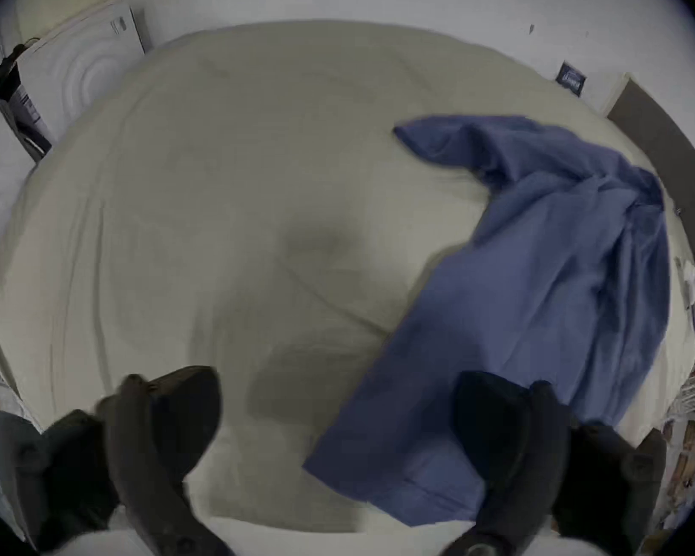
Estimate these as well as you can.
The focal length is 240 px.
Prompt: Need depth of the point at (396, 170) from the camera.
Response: 6.0in.

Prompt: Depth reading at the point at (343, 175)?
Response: 5.8in.

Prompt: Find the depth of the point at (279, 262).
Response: 4.8in.

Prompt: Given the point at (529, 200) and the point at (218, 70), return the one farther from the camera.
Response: The point at (218, 70).

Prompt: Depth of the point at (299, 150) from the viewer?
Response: 6.1in.

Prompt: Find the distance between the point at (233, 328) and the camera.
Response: 4.2in.

